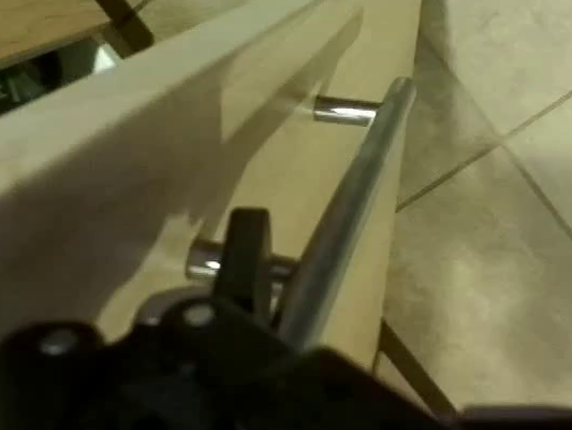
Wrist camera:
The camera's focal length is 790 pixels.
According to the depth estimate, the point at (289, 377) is 9.5 centimeters from the camera.
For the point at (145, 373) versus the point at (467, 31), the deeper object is the point at (467, 31).
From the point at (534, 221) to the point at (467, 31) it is 21.9 centimeters.
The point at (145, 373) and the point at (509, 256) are 79.1 centimeters apart.
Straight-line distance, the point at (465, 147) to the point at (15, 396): 76.4 centimeters.
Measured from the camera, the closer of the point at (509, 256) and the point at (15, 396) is the point at (15, 396).
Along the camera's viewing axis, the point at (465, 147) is 82.4 centimeters out.
